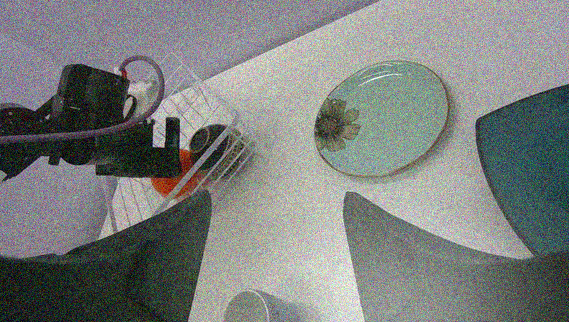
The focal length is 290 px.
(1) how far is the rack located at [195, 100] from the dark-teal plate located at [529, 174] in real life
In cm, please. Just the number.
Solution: 70.7
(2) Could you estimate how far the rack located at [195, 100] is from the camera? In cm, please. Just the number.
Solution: 77.9
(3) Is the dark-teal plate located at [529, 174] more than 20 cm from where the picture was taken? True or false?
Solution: true
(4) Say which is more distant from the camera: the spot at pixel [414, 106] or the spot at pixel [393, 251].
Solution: spot at pixel [414, 106]
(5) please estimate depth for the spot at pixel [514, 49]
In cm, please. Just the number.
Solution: 38.2
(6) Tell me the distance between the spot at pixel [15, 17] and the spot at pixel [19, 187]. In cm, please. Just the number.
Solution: 39.8
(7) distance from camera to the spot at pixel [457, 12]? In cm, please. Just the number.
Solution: 45.6
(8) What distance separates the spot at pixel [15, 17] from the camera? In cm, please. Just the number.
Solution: 67.5
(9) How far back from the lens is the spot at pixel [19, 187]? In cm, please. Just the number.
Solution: 67.6
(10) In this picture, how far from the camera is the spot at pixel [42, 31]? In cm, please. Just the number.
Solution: 70.8
